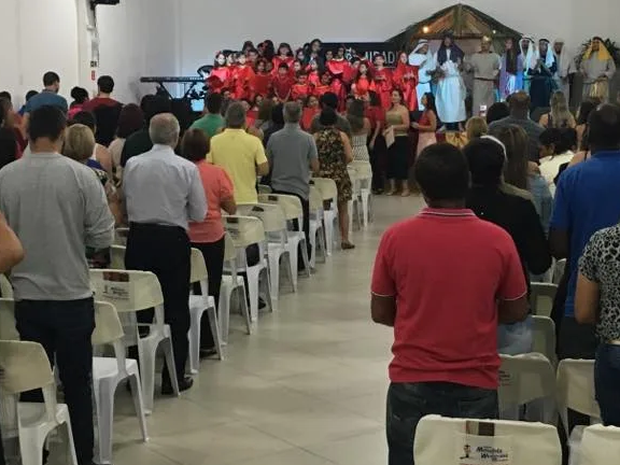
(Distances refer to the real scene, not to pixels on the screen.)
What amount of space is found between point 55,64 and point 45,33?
0.38 m

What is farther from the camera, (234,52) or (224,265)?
(234,52)

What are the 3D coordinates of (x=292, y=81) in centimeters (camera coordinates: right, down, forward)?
(-23, -200, 1429)

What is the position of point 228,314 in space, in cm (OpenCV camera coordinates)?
(-53, 54, 710)

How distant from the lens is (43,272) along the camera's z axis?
4.22 meters

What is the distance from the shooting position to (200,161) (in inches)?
243

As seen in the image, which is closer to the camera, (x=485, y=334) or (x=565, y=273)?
(x=485, y=334)

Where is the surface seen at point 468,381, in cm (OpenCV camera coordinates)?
(47, 45, 320)

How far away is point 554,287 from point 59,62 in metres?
8.92

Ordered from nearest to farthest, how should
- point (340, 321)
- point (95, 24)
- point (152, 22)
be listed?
point (340, 321)
point (95, 24)
point (152, 22)

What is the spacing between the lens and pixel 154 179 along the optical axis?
5456 mm

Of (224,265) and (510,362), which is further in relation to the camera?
(224,265)

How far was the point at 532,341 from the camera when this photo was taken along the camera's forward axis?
160 inches

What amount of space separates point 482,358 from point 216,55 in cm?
1324

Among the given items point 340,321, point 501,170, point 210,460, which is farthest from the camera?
point 340,321

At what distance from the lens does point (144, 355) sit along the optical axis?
17.5 feet

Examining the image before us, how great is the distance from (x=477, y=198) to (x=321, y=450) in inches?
62.8

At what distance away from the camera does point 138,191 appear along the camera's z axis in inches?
217

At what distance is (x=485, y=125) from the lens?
23.1ft

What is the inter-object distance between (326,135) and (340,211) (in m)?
1.04

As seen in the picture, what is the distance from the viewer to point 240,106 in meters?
7.57

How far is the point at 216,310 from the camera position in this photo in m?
6.68

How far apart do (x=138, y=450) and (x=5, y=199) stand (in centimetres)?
138
